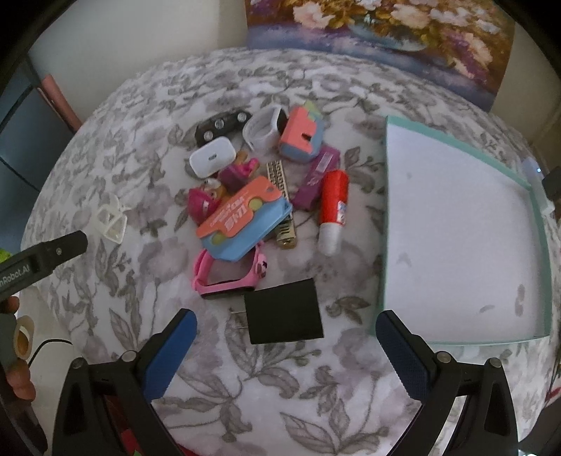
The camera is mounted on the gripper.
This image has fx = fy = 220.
### Suppose the picture is drawn on a screen starting at its top row. Which shows up first, the red-and-white tube or the black plug adapter?
the red-and-white tube

### Which side of the red-and-white tube needs a block so the white charger can't slide sideways into it, right or left, from the camera's view?
left

### Suppose the picture is drawn on a screen starting at its top row. Which shows up first, the white charger or the black plug adapter?
the white charger

### Keeping the red-and-white tube visible while masking the pink watch, from which side of the image should a card slide in: left or right?
left

